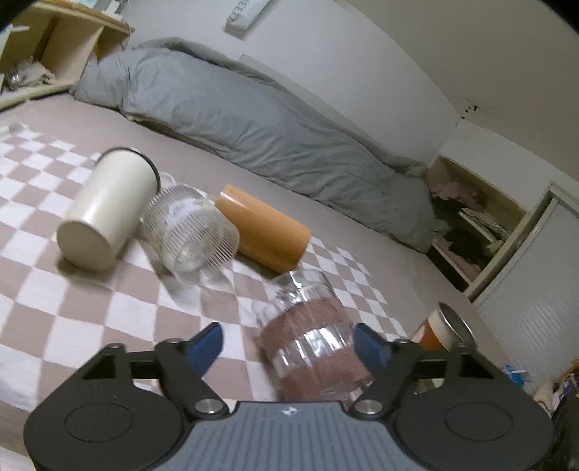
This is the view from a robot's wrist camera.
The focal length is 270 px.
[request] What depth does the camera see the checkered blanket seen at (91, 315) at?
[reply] about 16.2cm
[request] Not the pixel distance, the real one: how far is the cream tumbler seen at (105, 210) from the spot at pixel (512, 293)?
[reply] about 156.2cm
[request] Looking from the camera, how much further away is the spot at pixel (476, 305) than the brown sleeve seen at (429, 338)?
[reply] about 90.9cm
